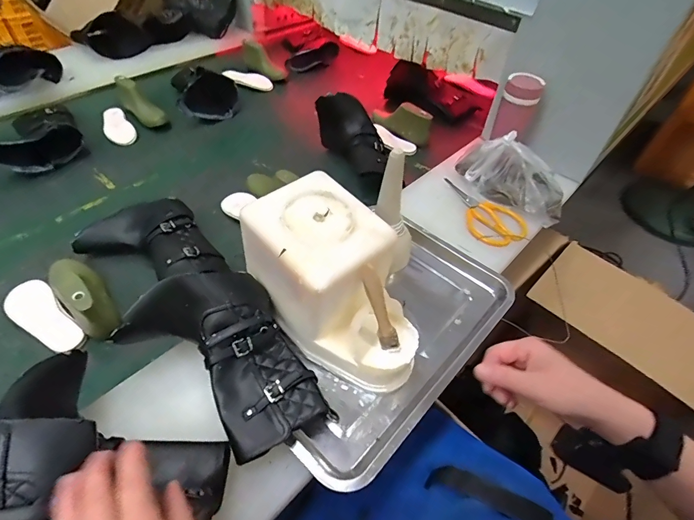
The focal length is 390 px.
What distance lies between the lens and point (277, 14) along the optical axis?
1.328m

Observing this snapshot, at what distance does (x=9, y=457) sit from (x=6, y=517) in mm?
42

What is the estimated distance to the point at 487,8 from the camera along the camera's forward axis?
768mm

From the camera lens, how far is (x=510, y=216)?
71.1cm

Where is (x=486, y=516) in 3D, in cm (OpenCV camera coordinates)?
(14.7, 27.2, 41.0)

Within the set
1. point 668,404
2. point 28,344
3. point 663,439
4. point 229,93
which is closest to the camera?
point 663,439

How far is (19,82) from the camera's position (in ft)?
3.056

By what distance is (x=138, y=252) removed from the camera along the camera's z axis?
26.21 inches

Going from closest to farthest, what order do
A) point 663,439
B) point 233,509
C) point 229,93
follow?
point 663,439 → point 233,509 → point 229,93

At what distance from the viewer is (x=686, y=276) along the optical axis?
6.219ft

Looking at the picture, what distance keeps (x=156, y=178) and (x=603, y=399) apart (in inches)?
32.71

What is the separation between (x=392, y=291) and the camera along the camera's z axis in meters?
0.589

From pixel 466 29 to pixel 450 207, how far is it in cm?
40.1

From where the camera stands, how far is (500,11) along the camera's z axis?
2.525 ft

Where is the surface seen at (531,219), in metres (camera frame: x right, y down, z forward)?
(0.336, -0.073, 0.707)

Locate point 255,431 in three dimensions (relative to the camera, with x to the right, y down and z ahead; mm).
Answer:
(-98, 183, 413)

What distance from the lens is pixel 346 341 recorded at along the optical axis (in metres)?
0.462

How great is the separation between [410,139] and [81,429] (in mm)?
834

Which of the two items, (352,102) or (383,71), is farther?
(383,71)

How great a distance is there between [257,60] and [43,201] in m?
0.702

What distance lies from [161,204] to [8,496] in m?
0.481

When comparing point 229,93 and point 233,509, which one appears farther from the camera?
point 229,93

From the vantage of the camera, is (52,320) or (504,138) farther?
(504,138)
